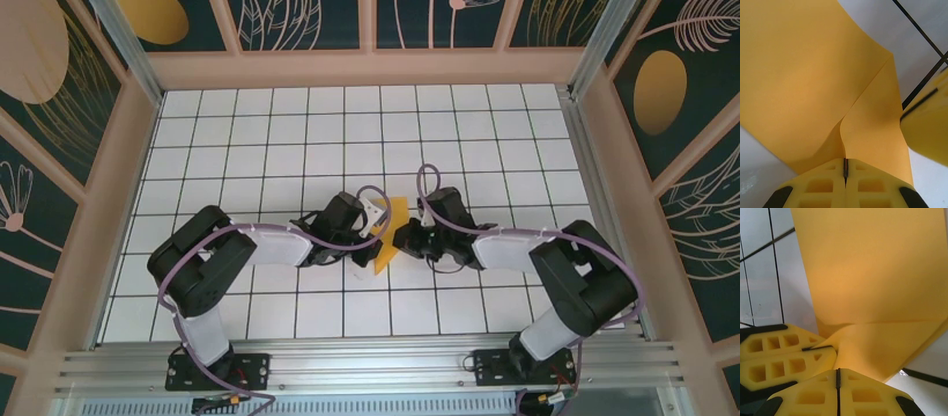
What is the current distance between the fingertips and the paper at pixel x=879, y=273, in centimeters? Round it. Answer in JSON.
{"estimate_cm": 6}

